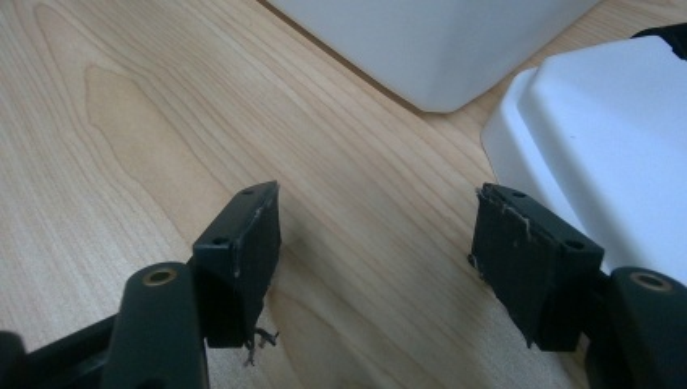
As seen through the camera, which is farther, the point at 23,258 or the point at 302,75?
the point at 302,75

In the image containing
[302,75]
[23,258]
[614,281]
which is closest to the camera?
[614,281]

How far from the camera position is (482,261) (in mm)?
97

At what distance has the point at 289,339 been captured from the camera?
0.095 m

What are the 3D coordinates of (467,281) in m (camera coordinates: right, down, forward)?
(0.036, 0.025, 0.102)

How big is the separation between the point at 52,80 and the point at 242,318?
14.4 cm

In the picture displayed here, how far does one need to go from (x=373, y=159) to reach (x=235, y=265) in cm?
7.1

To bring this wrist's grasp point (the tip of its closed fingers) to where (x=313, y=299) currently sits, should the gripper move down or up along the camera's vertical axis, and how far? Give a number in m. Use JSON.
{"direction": "down", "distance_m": 0.023}

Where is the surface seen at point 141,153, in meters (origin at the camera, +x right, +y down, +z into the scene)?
(-0.072, -0.015, 0.126)

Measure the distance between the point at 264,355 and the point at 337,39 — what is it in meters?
0.115

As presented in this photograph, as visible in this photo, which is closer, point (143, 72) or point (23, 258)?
point (23, 258)

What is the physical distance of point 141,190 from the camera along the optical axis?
0.387 ft

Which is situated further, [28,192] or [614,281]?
[28,192]

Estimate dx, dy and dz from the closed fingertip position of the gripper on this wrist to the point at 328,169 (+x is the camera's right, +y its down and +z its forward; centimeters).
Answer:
(-1.4, -1.5, 1.0)

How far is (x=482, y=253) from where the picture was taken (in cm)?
9.6

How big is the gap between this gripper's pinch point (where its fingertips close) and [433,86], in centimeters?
4.7

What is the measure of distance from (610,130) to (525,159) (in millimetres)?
22

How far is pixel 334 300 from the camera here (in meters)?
0.100

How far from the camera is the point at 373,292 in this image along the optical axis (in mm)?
101

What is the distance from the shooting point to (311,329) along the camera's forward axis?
96mm

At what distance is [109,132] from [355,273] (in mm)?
105

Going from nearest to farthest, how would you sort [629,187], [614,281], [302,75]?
[614,281] < [629,187] < [302,75]

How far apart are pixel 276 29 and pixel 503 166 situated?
0.376ft

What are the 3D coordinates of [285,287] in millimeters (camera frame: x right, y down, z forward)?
(-16, 27, 102)

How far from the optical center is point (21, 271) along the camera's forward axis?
10.4 cm

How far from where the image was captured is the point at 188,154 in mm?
125

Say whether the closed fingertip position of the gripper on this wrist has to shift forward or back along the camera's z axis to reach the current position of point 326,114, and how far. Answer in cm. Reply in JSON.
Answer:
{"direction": "forward", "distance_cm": 2.2}
